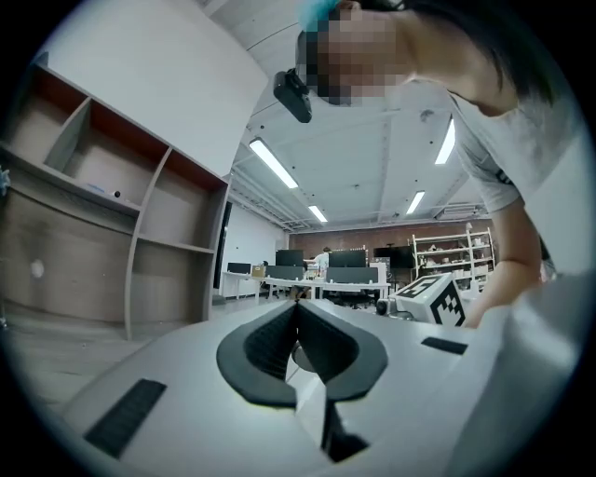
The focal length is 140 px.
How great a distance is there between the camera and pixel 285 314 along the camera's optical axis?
0.092 metres

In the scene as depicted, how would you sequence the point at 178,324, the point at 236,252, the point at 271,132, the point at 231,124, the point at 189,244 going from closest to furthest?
the point at 178,324 < the point at 189,244 < the point at 231,124 < the point at 271,132 < the point at 236,252

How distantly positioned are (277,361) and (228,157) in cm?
87.2

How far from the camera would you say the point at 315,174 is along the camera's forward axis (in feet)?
9.203

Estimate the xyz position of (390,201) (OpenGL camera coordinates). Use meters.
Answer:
(2.634, 0.996, -3.463)

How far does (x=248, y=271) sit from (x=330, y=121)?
3.202 metres

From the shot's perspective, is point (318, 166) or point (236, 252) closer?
point (318, 166)

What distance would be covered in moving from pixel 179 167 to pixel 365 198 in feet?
13.073

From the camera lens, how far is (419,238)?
138.15 inches

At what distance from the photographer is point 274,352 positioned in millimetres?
76

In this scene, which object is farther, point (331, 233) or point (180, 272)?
point (331, 233)

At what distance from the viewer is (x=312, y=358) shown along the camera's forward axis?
0.279ft

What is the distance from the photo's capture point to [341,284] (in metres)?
2.010

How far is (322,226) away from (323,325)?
192.71 inches

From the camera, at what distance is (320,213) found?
13.079 ft

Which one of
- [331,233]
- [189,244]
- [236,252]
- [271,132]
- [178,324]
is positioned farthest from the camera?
[331,233]

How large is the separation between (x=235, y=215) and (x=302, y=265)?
2417 millimetres

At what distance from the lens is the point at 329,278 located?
7.126 ft

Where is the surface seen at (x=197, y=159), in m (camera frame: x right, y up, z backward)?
(-0.448, 0.350, -0.510)

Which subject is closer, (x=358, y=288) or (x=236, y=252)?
(x=358, y=288)

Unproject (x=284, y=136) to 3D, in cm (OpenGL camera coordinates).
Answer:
(-19.6, 157.6, -191.7)

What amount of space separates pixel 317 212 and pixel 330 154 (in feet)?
6.064

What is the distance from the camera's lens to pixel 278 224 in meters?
4.848
